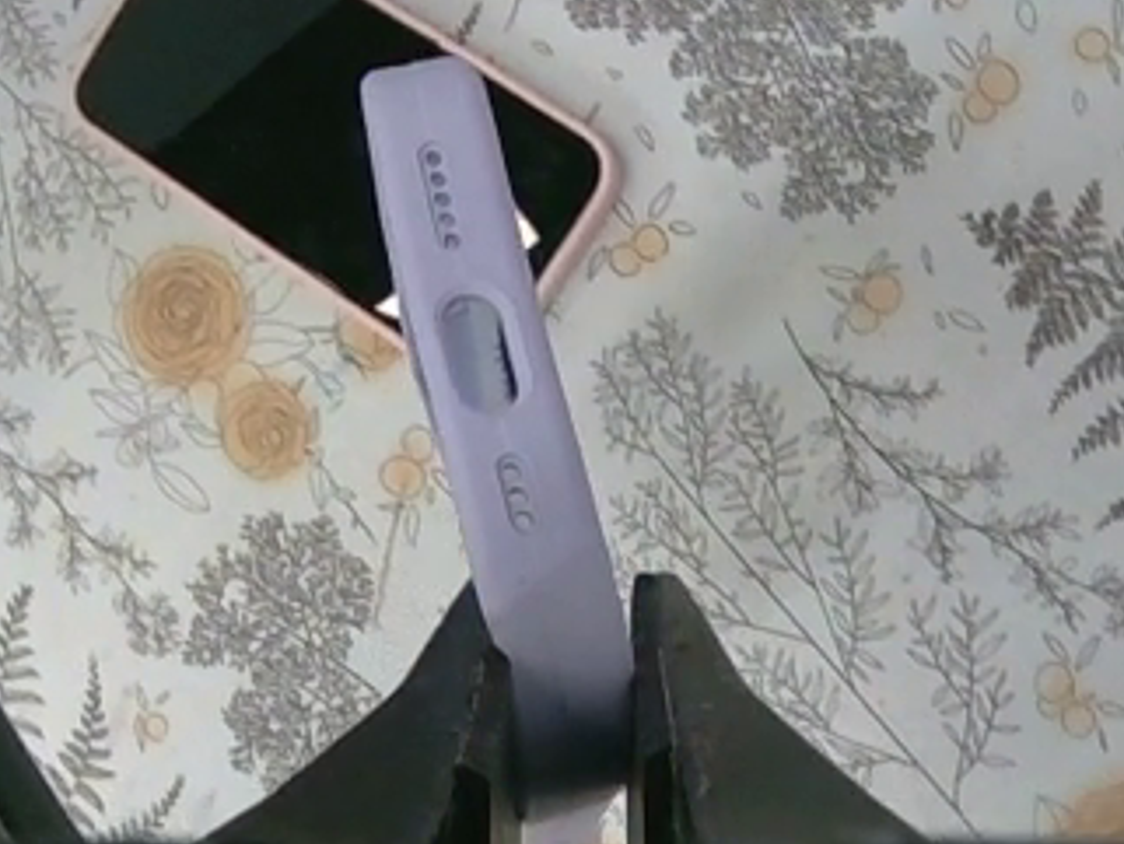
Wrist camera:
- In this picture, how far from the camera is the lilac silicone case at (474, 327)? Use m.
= 0.13
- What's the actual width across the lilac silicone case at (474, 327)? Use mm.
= 12
